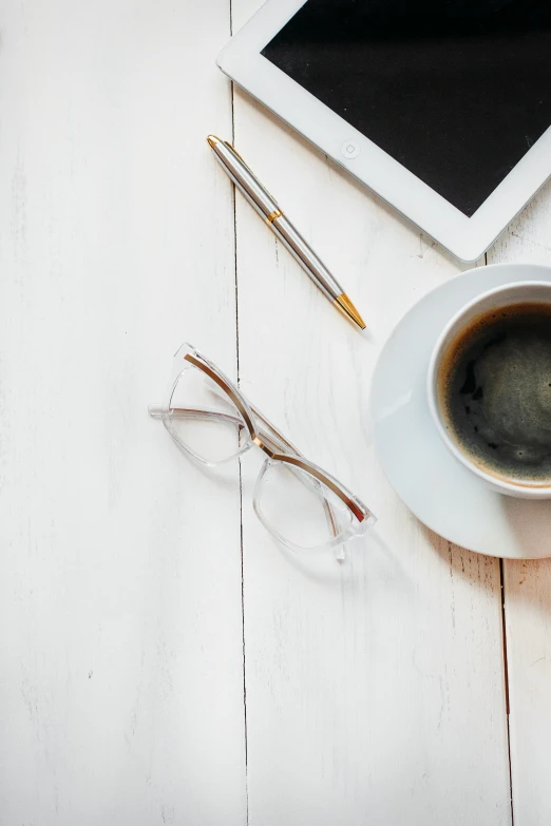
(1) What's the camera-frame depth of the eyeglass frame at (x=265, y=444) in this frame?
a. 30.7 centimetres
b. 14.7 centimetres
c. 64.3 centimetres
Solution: c
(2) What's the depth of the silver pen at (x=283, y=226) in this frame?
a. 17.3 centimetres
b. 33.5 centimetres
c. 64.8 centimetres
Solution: c
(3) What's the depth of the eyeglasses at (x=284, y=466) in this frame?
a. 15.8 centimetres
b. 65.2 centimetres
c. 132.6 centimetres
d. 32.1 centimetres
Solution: b
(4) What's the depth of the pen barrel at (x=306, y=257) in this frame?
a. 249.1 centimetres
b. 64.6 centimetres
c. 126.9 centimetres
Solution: b
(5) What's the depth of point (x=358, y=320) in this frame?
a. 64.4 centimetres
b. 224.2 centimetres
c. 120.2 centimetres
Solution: a
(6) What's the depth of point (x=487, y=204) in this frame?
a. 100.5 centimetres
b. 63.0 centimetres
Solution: b
